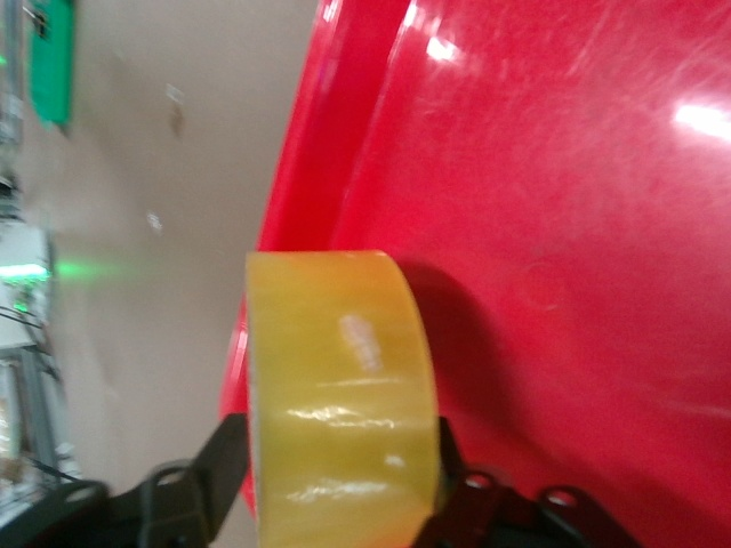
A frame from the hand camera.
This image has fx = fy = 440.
Q1. Point to the roll.
A1. x=343, y=394

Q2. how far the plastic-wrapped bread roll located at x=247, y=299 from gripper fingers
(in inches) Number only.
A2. can't see any plastic-wrapped bread roll

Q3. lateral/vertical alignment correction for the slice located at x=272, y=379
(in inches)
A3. not in the image

